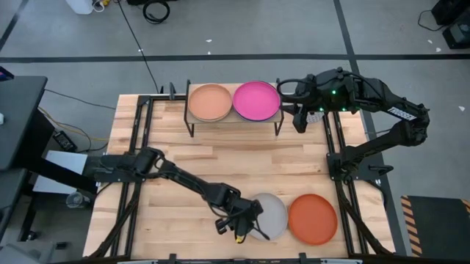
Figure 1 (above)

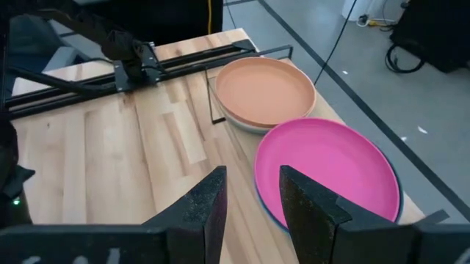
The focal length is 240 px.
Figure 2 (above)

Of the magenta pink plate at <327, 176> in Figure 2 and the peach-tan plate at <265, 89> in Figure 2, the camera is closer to the magenta pink plate.
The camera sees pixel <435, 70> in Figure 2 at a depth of 79.4 inches.
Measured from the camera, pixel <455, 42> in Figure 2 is 74.8 inches away.
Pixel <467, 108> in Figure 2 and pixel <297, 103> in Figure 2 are 81.3 inches apart.
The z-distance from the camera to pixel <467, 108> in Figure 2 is 68.9 inches.
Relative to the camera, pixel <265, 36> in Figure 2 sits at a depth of 94.3 inches.
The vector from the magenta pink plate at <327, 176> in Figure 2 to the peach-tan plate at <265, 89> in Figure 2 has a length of 8.6 inches.
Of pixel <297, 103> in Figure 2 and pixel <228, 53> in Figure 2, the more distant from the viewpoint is pixel <228, 53> in Figure 2.
